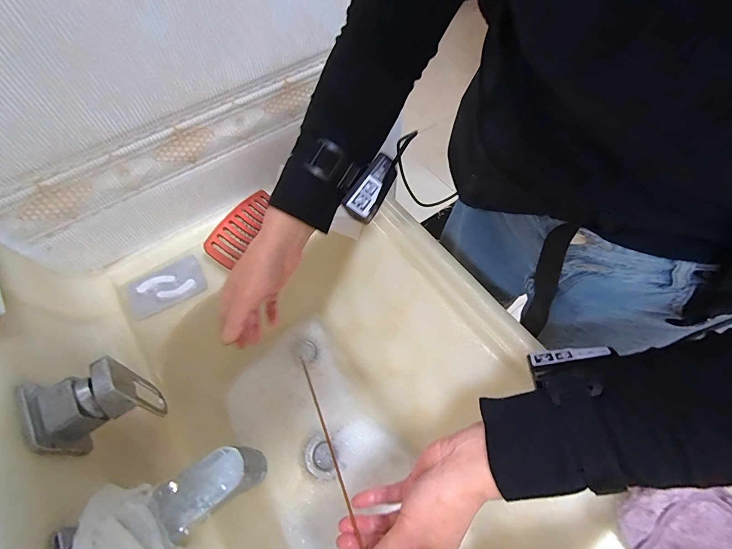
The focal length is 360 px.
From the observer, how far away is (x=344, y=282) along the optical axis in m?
0.557

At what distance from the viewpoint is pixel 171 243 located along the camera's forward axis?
1.671 feet

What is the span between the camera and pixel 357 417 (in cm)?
54.6

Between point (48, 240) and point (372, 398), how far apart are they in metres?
0.464

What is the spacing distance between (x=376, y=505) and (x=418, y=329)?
23.1 cm

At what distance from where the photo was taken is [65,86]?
33.5 cm

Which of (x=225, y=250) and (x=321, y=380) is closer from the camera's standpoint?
(x=225, y=250)

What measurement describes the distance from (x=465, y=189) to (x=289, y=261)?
214 mm

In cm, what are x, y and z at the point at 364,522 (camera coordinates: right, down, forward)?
(-0.1, 22.8, 33.1)

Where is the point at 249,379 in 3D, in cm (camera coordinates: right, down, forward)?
(-17.6, 16.0, 55.0)

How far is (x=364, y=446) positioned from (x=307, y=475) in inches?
3.49

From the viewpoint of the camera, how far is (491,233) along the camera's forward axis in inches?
19.92

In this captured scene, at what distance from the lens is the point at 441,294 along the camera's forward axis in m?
0.489

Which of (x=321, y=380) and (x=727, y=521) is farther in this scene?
(x=321, y=380)

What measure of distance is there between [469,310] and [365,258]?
165 millimetres

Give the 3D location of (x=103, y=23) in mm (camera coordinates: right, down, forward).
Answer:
(-236, -225, 326)

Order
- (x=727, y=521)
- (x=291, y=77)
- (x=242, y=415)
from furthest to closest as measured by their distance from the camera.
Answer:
(x=242, y=415) → (x=291, y=77) → (x=727, y=521)

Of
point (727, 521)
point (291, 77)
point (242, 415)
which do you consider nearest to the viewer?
point (727, 521)

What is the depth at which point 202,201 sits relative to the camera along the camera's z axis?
0.508 m

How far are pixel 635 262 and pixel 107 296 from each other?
596 mm

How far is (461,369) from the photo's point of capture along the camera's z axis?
0.476 m

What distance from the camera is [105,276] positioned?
47.9 centimetres

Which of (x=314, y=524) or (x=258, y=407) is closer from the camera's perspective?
(x=314, y=524)
